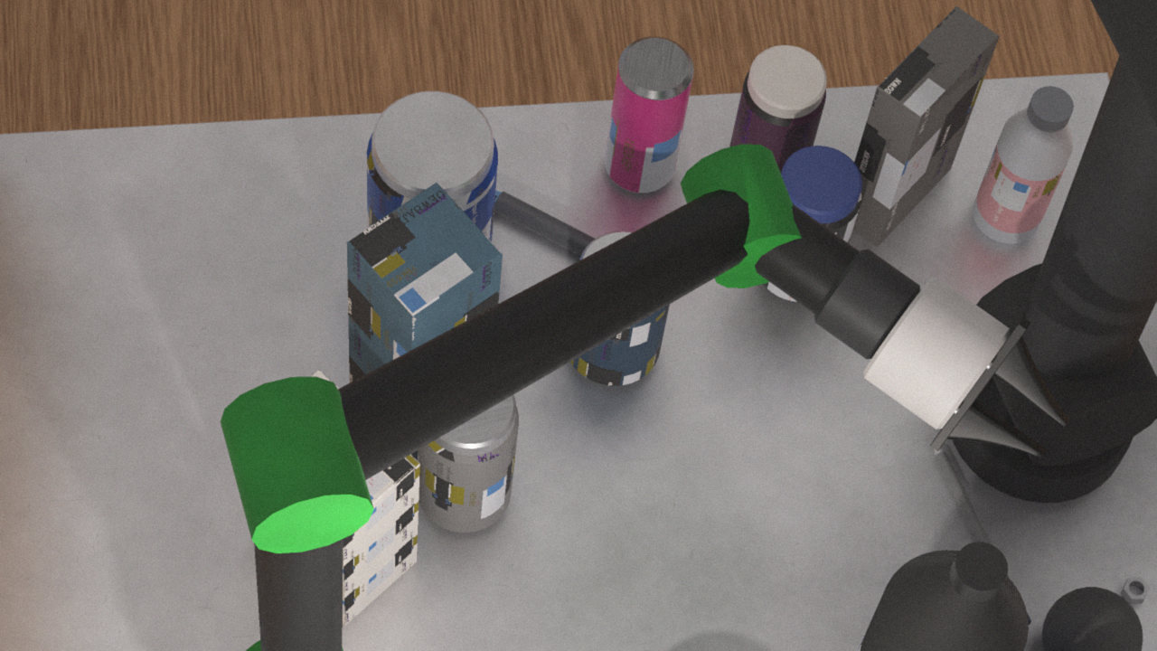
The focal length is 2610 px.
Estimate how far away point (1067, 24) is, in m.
3.106
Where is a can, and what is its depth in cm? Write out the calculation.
Position in the image: (648, 114)
Opposite edges: (612, 109), (684, 120)
Apparent size = sqrt((684 - 612)^2 + (120 - 109)^2) = 73 px
True size: about 5.1 cm
Depth = focal length * true size / apparent size = 2610 * 5.1 / 73 = 182.3 cm
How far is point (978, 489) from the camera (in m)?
1.836
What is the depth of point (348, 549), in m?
1.650
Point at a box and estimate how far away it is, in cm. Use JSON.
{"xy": [919, 121], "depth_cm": 177.4}
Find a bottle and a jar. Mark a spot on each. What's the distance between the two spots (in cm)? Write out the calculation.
Bottle: at (1025, 167), depth: about 184.5 cm
Jar: at (471, 470), depth: about 170.0 cm
Gap across the image: about 43.7 cm
Depth gap = 184.5 - 170.0 = 14.5 cm
Distance = sqrt(gap across the image^2 + depth gap^2) = sqrt(43.7^2 + 14.5^2) = 46.0 cm
